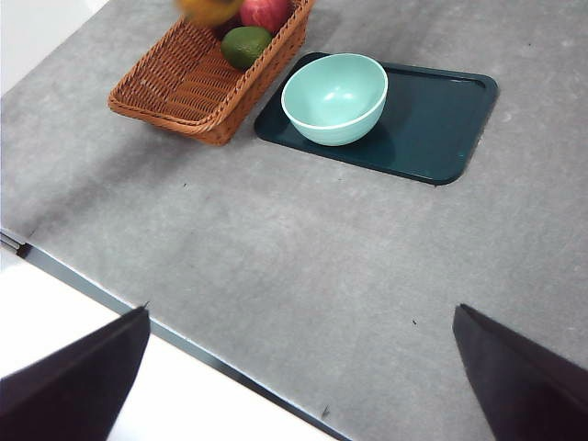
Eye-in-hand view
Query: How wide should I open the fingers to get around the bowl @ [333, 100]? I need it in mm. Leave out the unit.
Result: 120
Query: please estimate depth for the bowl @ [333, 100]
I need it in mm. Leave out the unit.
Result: 514
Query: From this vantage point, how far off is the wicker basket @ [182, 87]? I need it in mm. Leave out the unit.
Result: 621
